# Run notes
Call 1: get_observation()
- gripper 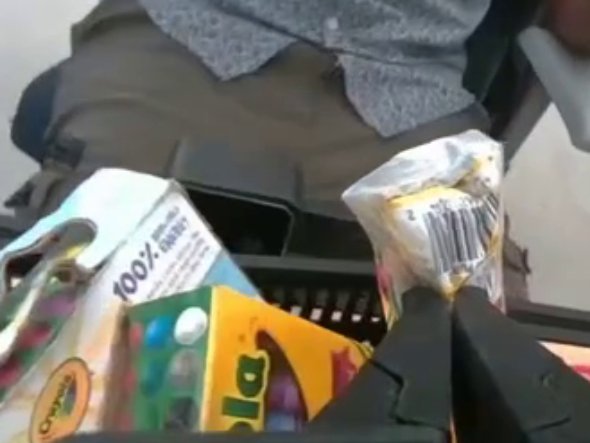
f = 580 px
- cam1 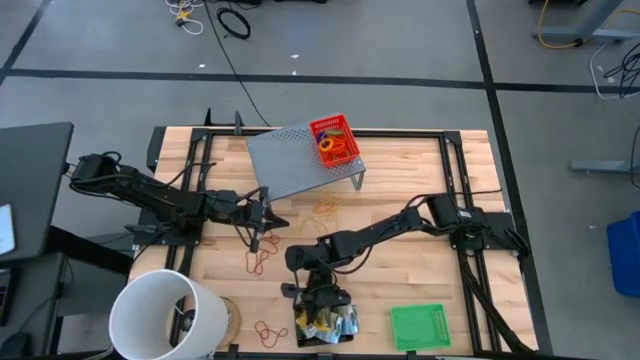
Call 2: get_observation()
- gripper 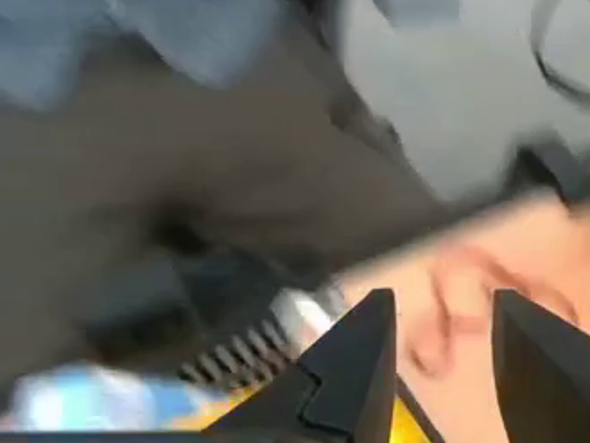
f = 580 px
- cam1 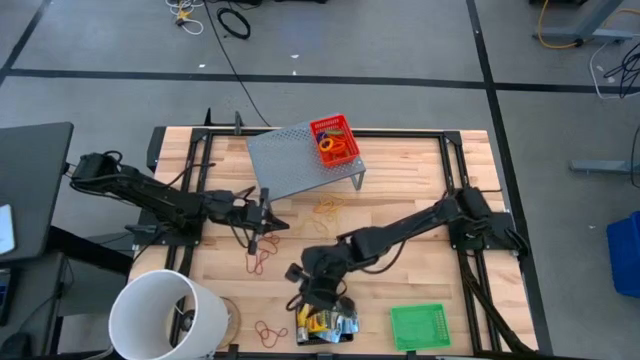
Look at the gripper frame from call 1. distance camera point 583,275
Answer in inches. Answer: Approx. 53.1in
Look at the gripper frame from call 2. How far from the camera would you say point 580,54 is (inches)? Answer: Approx. 58.5in
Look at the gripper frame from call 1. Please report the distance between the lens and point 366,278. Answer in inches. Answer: Approx. 7.3in
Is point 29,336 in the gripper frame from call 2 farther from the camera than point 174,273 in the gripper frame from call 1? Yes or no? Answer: Yes
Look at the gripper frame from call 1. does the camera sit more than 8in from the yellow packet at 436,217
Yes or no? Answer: No
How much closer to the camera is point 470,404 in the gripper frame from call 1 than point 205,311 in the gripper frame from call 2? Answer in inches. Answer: 7.3in
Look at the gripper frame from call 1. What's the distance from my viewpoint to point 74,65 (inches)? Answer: Approx. 25.4in
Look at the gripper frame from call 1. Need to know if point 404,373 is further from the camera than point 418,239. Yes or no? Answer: No
